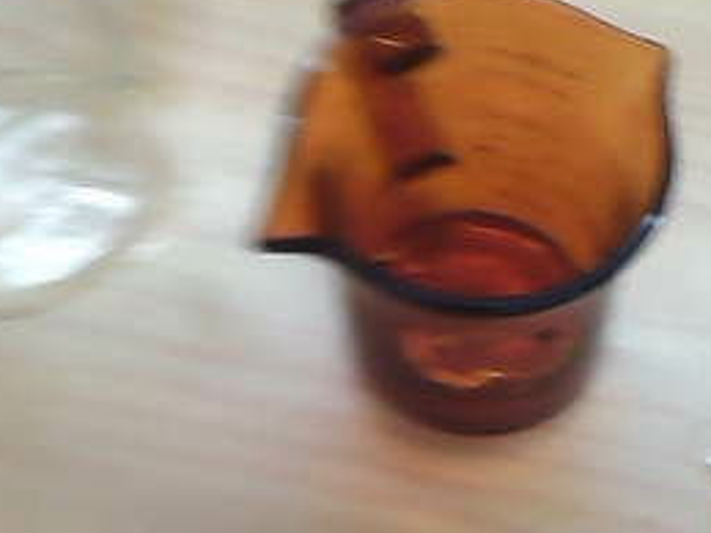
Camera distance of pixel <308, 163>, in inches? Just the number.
7.4
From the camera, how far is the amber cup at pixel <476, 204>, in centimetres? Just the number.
24.5
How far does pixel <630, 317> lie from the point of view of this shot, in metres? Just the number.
0.236
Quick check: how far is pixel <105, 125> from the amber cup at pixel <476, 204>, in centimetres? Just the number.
8.1
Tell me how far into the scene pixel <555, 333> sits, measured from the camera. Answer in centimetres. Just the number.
19.0
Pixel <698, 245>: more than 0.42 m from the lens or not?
nope
